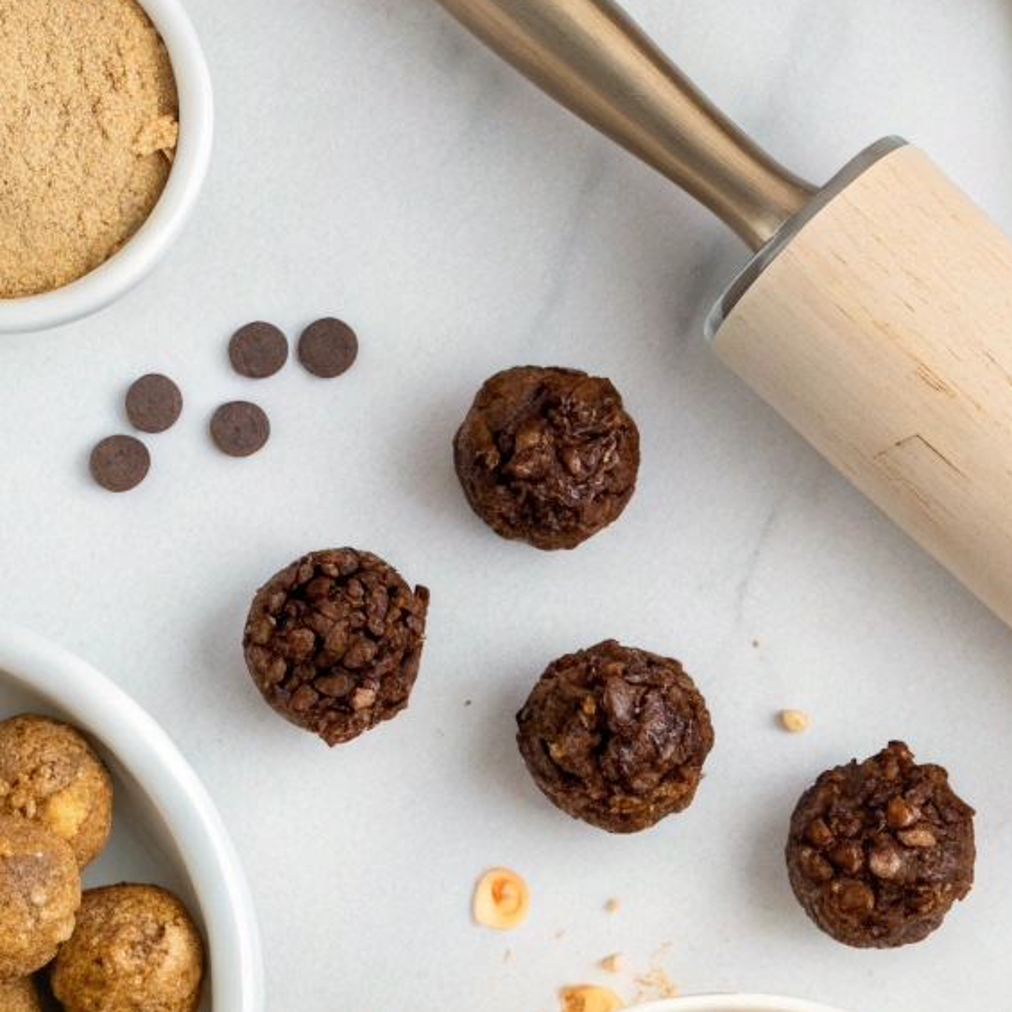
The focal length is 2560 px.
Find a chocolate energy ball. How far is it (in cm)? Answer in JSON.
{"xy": [880, 849], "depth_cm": 47.4}
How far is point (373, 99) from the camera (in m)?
0.500
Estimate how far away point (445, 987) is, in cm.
49.4
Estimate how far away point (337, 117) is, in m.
0.500
